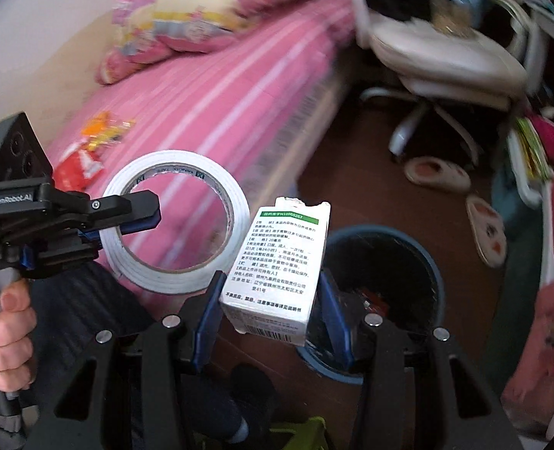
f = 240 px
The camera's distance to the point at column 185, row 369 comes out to 6 cm.
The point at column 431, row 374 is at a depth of 5 cm.
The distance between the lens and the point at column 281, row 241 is 12 cm.
